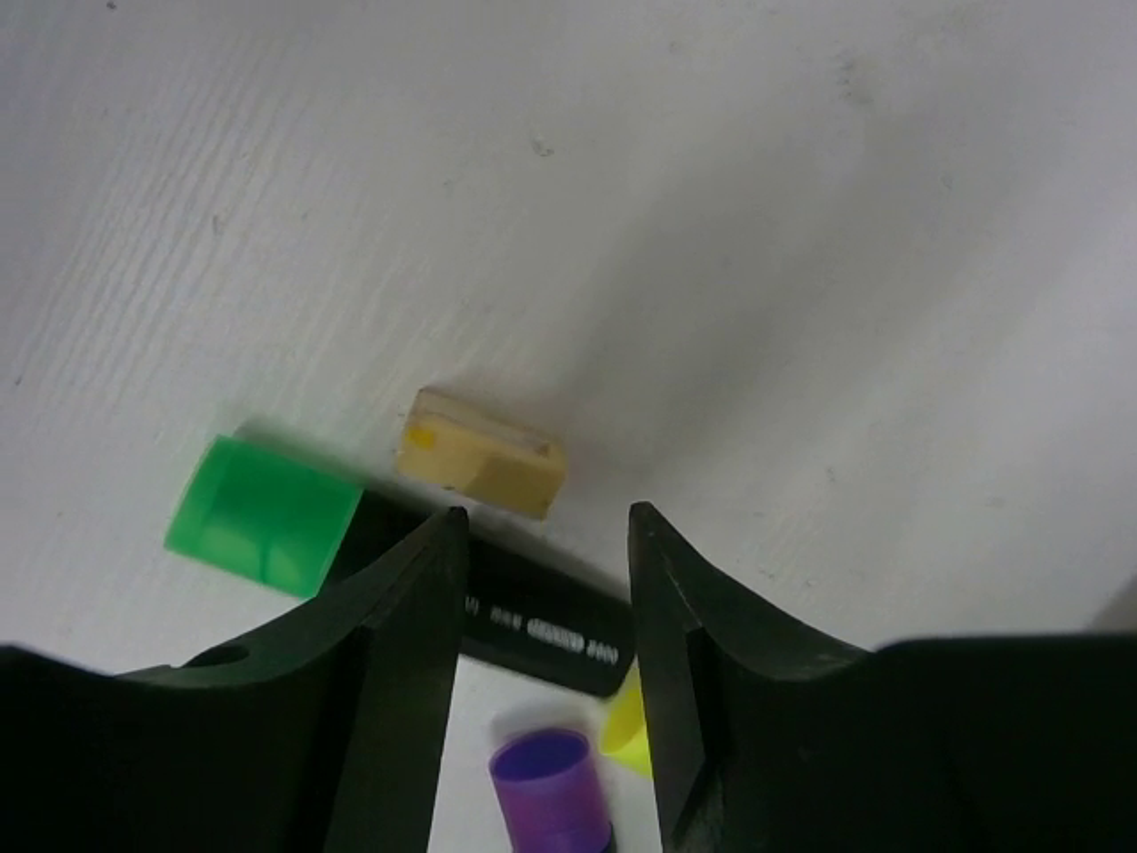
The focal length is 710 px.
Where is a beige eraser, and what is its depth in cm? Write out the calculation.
Location: (480, 454)
Edges: (403, 427), (562, 483)
Size in the image = sqrt((562 - 403)^2 + (483 - 427)^2) = 169 px
True size: about 3.5 cm
Depth = focal length * true size / size in the image = 710 * 3.5 / 169 = 14.7 cm
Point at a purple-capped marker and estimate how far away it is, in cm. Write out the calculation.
Location: (551, 784)
Edges: (501, 810), (600, 782)
Size in the image = sqrt((600 - 501)^2 + (810 - 782)^2) = 103 px
True size: about 2.6 cm
Depth = focal length * true size / size in the image = 710 * 2.6 / 103 = 17.9 cm
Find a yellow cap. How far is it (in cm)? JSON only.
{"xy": [622, 720], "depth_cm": 17.5}
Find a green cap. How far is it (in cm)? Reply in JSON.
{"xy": [267, 514], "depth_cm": 14.3}
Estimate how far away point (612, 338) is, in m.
0.150
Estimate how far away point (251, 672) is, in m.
0.067
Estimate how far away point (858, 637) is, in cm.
18.4
